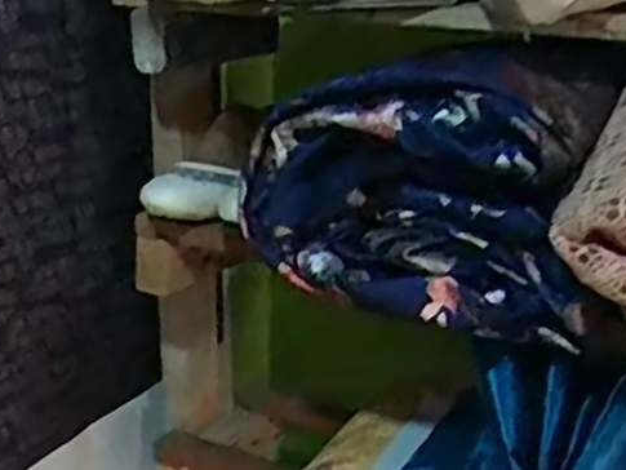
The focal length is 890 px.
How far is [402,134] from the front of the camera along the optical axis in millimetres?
652

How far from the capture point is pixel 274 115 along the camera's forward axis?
0.686 meters

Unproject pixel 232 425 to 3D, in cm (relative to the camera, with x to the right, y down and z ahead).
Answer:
(-9.1, 21.6, 100.3)

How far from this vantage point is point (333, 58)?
31.05 inches

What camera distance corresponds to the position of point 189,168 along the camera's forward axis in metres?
0.815

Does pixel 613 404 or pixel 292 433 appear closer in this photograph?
pixel 613 404

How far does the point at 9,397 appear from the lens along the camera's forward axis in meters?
0.820

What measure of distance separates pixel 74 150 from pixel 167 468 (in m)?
0.340

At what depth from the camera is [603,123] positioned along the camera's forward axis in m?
0.664

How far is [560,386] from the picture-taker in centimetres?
68.3

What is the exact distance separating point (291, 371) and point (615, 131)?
736 mm

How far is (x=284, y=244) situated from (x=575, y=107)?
23.8cm

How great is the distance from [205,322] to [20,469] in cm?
23.7

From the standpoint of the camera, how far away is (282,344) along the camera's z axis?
1260 mm

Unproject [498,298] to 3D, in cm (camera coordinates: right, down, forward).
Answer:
(13.6, 4.7, 65.7)

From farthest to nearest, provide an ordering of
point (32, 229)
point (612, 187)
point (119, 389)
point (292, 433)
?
point (292, 433) → point (119, 389) → point (32, 229) → point (612, 187)

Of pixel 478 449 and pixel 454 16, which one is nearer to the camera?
pixel 454 16

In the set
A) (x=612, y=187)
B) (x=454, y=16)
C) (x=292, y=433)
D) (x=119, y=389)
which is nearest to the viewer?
(x=612, y=187)

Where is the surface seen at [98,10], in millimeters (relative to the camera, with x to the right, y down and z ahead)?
(-201, -210, 824)

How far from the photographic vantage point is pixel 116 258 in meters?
0.908

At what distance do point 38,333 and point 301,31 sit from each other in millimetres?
386

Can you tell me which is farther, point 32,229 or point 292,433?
point 292,433

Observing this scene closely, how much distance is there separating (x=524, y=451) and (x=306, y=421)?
1.891ft
